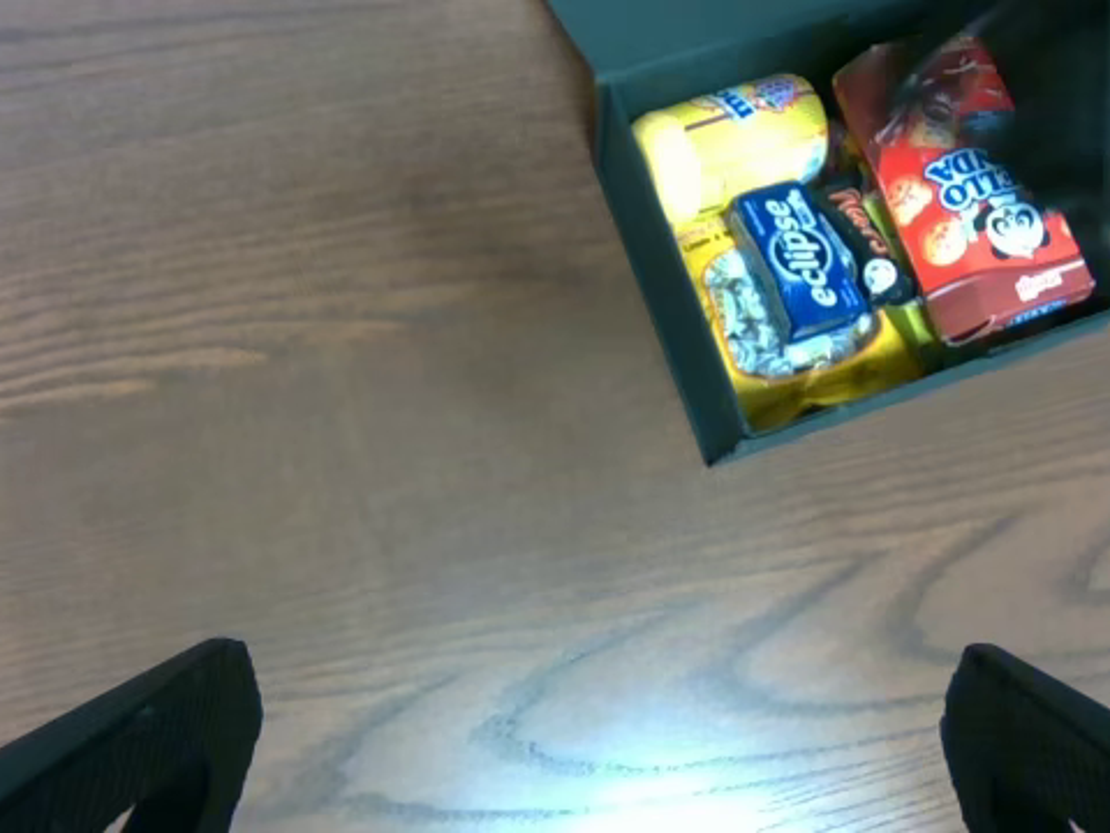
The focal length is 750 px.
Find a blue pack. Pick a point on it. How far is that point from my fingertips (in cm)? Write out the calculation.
Where the fingertips would meet: pixel (587, 684), depth ~ 9.5 cm
Blue pack: pixel (798, 255), depth ~ 35.8 cm
Forward = object depth - fingertip depth = 35.8 - 9.5 = 26.3 cm
Right of the fingertips ~ 9.8 cm
Down from the fingertips ~ -11.1 cm
Straight-line distance = sqrt(forward**2 + right**2 + down**2) = sqrt(26.3**2 + 9.8**2 + (-11.1)**2) = 30.2 cm
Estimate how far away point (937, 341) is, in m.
0.364
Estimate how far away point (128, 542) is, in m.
0.380
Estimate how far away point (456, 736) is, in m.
0.367
